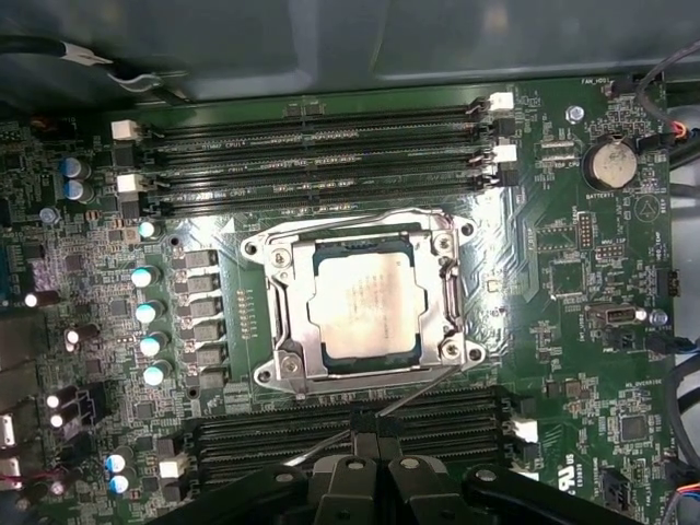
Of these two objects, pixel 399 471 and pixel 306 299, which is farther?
pixel 306 299

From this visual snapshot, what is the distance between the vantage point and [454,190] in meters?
0.19

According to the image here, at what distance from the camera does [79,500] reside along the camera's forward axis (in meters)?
0.19

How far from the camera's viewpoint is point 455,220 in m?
0.19

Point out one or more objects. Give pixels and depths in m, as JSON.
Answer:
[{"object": "cpu", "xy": [361, 301], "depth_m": 0.184}]

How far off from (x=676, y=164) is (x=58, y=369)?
30.2 centimetres

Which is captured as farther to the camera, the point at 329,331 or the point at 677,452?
the point at 677,452

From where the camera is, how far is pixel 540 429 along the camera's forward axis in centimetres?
20.2

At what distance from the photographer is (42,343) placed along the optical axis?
0.606 feet

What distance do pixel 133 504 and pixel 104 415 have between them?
0.147 feet

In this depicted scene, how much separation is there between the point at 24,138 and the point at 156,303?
8.9cm

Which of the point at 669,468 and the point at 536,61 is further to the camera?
the point at 669,468

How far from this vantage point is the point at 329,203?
188 millimetres

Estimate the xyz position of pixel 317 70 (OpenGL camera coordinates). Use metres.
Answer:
(-0.013, 0.077, -0.169)

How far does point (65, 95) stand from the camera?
0.544 feet

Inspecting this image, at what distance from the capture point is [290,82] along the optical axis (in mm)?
178

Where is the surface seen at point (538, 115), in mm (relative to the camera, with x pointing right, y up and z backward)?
(84, 68, -192)

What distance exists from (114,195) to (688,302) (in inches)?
10.98
